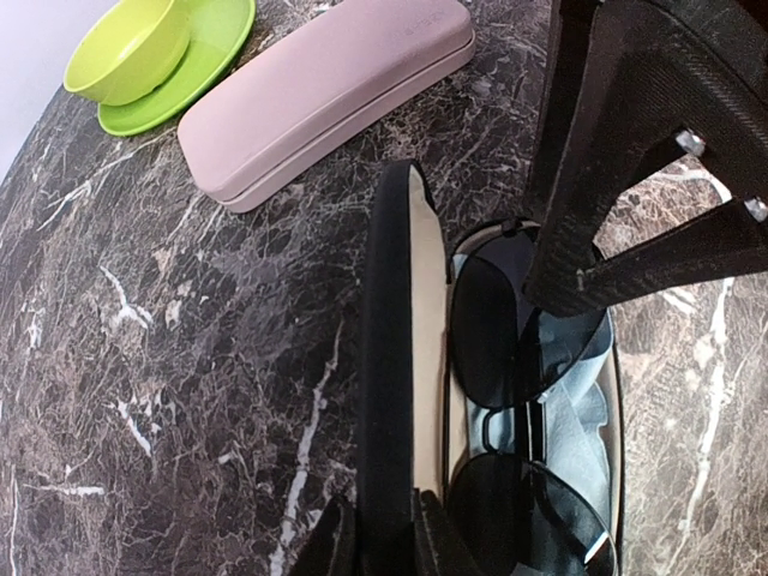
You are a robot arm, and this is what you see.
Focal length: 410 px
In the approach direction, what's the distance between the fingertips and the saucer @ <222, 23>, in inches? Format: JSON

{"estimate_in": 9.8}

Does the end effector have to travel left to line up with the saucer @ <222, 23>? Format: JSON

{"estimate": true}

